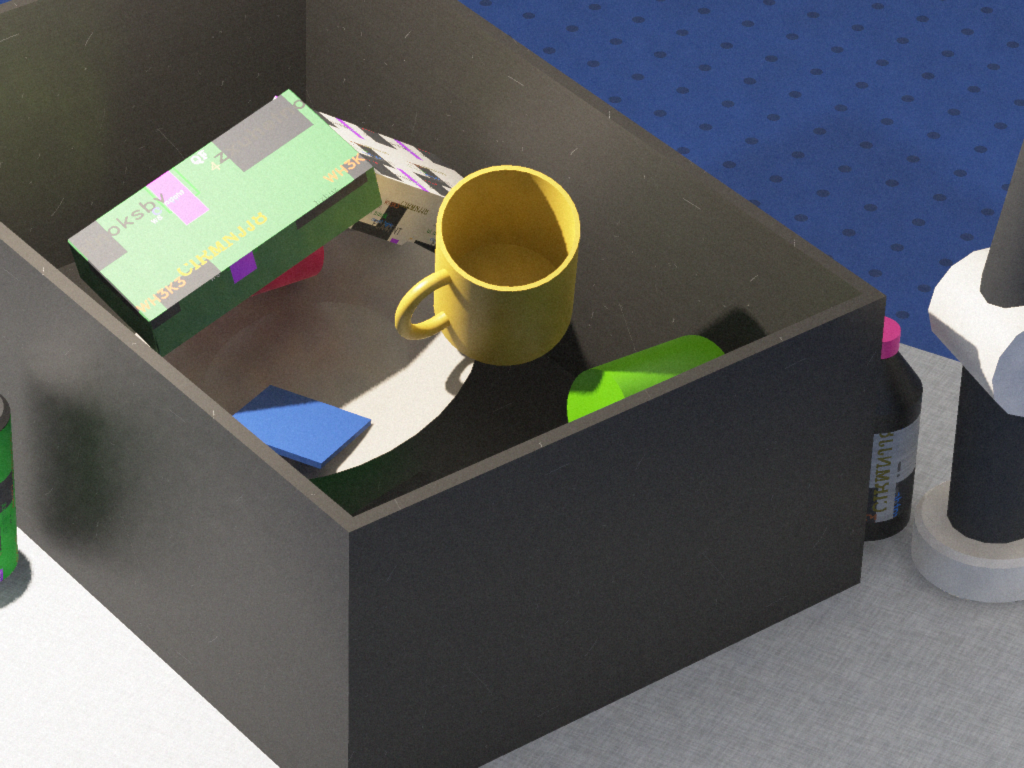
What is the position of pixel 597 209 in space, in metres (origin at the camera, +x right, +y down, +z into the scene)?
(0.056, -0.114, 2.782)

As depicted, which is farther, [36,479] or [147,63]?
[147,63]

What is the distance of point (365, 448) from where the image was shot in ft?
8.64

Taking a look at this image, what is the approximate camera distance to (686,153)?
424.2 cm

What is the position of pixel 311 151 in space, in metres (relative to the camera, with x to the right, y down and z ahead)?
(-0.125, -0.145, 2.657)

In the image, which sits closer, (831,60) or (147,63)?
(147,63)

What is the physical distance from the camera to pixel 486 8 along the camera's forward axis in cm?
446.2

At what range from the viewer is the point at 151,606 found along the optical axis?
8.568 feet

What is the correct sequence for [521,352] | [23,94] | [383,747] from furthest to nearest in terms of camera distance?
1. [23,94]
2. [521,352]
3. [383,747]

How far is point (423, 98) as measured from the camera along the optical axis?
2909 mm

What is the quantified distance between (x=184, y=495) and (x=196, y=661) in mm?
121

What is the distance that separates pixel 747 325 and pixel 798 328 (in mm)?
144

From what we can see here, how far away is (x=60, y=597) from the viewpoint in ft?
8.77

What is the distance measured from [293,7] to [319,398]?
402mm

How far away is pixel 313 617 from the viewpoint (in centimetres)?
244.4

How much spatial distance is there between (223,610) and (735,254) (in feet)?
1.32

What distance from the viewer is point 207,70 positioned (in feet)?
9.72
